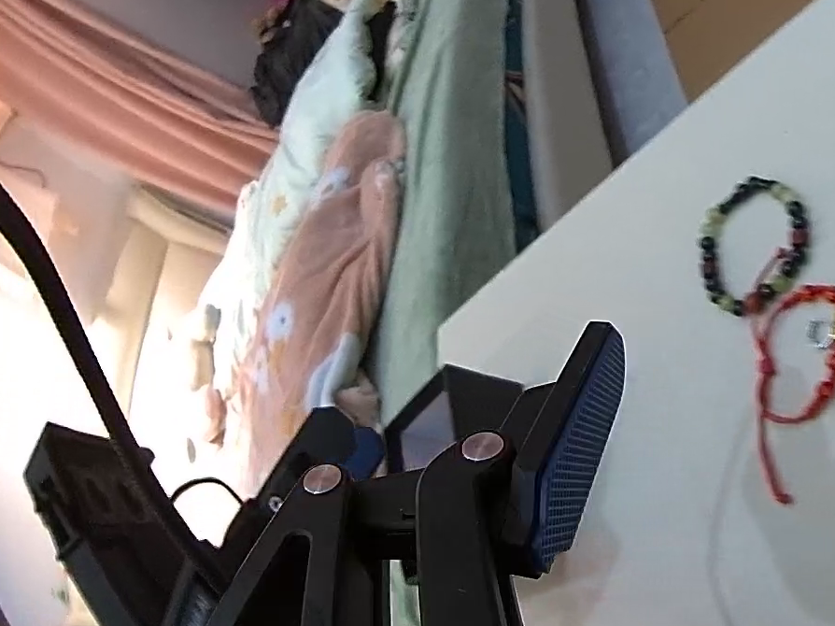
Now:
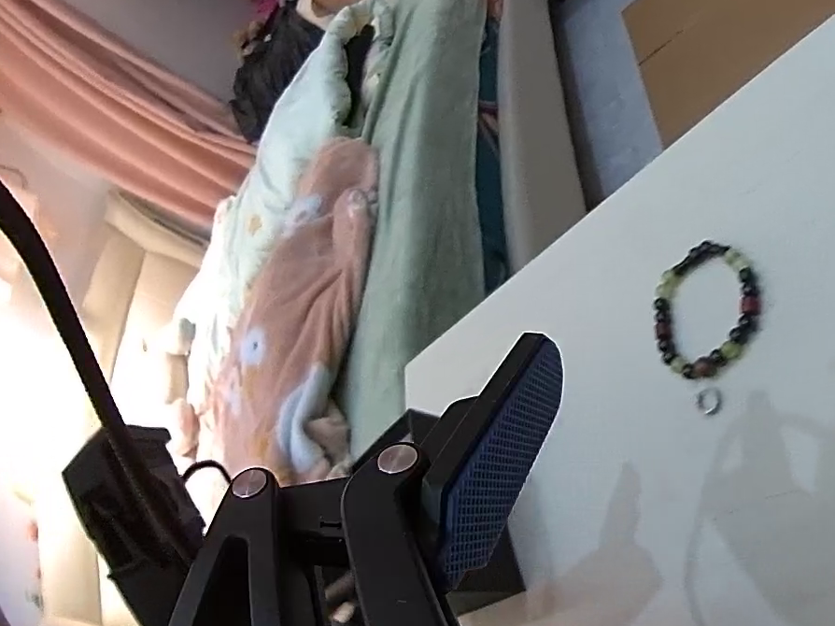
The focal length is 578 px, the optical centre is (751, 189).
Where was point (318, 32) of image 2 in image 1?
[338, 13]
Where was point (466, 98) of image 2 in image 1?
[492, 68]
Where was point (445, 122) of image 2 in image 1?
[473, 91]
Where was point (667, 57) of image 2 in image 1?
[692, 25]
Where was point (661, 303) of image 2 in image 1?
[707, 241]
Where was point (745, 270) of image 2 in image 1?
[794, 203]
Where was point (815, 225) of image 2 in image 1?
out of view
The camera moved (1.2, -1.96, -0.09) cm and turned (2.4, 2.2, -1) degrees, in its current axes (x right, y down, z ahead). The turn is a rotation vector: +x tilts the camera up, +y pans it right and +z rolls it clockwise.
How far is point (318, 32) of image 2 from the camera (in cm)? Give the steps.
In image 1: (338, 13)
Lens distortion: too large to triangulate
Estimated depth ≈ 141.7 cm
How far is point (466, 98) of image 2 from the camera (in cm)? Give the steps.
In image 1: (492, 68)
Lens distortion: too large to triangulate
Estimated depth ≈ 80.3 cm
